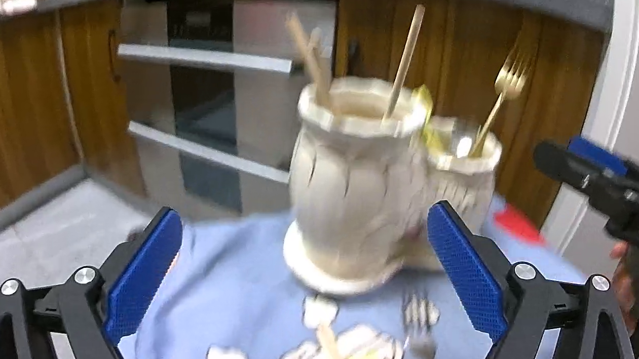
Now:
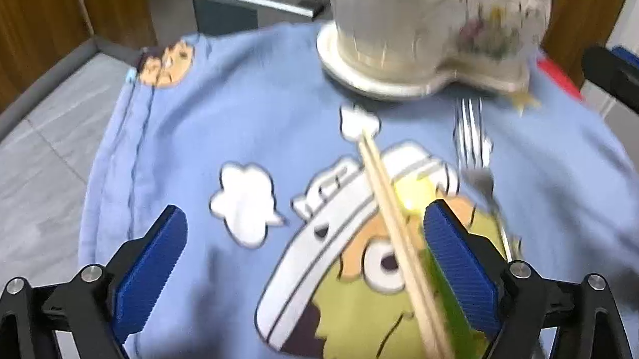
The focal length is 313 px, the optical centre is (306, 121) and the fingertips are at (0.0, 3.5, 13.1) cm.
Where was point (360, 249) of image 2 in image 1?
out of view
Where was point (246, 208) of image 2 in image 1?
out of view
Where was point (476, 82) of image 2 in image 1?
[424, 265]
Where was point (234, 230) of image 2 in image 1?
out of view
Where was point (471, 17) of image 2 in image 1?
[410, 227]
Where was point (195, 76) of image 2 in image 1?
[182, 271]
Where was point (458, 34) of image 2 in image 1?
[401, 239]
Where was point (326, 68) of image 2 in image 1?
[290, 269]
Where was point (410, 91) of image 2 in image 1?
[360, 286]
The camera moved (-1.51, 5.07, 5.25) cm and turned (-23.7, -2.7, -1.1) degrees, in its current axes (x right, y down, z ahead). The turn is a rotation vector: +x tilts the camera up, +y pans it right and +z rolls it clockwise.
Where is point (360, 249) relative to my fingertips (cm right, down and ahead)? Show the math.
In image 1: out of view, so can't triangulate
Depth ≈ 14.3 cm
Right of the camera ≈ 2.6 cm
Down from the camera ≈ 6.3 cm
Offset = (right, down, depth) - fingertips = (2.6, 6.3, 14.3) - (0.0, 3.5, 13.1) = (2.6, 2.8, 1.2) cm
Is that point where the fingertips would close? no
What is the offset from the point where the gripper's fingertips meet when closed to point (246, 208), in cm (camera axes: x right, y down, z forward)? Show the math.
In image 1: out of view, so can't triangulate
Depth ≈ 15.5 cm
Right of the camera ≈ -3.1 cm
Down from the camera ≈ 4.5 cm
Offset = (right, down, depth) - fingertips = (-3.1, 4.5, 15.5) - (0.0, 3.5, 13.1) = (-3.1, 1.0, 2.4) cm
Is that point where the fingertips would close? no
